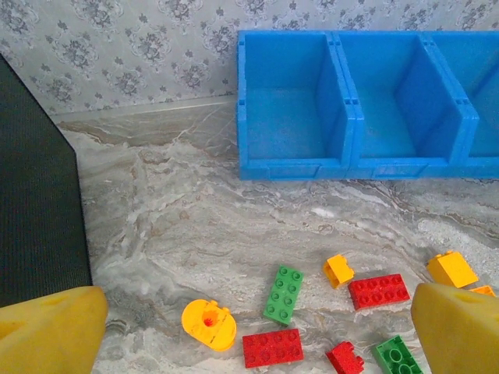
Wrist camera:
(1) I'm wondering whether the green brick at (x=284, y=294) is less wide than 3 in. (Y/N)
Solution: Y
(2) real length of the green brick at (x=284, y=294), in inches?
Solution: Based on the photo, the length of the green brick at (x=284, y=294) is estimated at 2.5 in.
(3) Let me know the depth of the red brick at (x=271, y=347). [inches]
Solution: From where the picture was taken, the red brick at (x=271, y=347) is about 13.1 in away.
